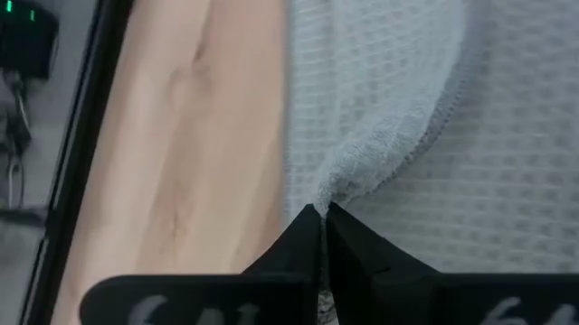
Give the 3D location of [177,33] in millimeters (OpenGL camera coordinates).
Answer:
(-90, 104, -230)

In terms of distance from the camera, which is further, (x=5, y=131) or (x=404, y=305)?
(x=5, y=131)

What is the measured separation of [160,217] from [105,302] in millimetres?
208

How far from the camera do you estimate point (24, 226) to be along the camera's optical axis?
26.4 centimetres

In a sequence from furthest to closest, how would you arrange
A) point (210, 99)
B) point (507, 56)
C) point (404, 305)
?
point (210, 99)
point (507, 56)
point (404, 305)

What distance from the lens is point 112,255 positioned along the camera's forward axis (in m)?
0.25

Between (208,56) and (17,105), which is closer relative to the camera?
(208,56)

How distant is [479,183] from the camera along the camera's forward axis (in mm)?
128

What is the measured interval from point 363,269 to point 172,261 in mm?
194

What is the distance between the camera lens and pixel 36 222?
263 millimetres

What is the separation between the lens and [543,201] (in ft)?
0.39

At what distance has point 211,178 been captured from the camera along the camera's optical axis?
205 mm

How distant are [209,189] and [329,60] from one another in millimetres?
117

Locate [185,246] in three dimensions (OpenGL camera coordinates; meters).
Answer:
(-0.077, -0.059, -0.212)

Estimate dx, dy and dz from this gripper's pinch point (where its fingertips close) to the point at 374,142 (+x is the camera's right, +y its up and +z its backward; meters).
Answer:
(0.026, 0.029, -0.018)

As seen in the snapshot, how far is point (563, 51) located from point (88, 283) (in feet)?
1.20

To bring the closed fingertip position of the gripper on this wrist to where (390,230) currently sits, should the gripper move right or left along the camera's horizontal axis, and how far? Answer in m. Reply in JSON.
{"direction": "right", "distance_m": 0.036}

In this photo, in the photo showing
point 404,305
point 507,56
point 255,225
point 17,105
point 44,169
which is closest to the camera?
point 404,305

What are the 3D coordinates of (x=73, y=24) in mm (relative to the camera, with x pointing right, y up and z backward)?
(-1482, 957, -1966)

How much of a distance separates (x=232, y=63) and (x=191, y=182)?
0.09 m

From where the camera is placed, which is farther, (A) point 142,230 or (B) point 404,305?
(A) point 142,230

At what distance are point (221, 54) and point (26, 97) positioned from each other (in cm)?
285.8

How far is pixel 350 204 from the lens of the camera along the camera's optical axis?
0.14 meters

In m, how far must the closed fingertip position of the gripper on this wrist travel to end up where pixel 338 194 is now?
0.02

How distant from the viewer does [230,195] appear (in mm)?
196

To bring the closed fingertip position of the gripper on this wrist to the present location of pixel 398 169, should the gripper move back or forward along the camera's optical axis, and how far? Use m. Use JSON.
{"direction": "forward", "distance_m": 0.024}

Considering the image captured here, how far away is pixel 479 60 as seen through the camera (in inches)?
5.01
